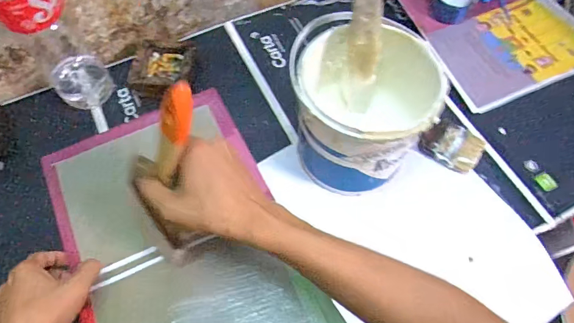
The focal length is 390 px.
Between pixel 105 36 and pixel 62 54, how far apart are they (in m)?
0.079

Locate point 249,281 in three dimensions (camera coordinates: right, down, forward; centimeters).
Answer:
(-4.1, 13.1, 42.4)

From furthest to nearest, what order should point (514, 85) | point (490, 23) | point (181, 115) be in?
point (490, 23)
point (514, 85)
point (181, 115)

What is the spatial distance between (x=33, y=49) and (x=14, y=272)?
43.2 cm

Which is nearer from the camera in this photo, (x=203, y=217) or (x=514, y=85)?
(x=203, y=217)

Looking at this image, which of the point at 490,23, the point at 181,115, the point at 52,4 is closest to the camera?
the point at 181,115

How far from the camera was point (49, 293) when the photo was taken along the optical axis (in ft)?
1.161

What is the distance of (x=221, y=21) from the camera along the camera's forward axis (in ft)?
2.557

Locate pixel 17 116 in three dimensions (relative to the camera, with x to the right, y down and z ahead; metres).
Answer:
(-0.454, -0.075, 0.658)

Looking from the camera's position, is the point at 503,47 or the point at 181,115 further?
the point at 503,47

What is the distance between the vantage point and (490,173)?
635 millimetres

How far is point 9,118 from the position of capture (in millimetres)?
652

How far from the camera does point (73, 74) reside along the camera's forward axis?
682 millimetres

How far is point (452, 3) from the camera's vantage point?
2.507 feet

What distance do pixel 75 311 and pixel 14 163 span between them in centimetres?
39.8

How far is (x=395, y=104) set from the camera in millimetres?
539

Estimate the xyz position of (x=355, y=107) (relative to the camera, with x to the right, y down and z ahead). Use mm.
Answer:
(103, -81, 582)

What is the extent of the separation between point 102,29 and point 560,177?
84.5 cm

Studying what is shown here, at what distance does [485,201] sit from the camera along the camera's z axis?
0.607 m

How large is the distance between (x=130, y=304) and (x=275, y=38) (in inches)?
21.36

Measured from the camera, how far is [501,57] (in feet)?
2.386

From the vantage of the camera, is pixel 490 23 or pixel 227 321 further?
pixel 490 23

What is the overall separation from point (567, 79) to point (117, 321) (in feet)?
2.789
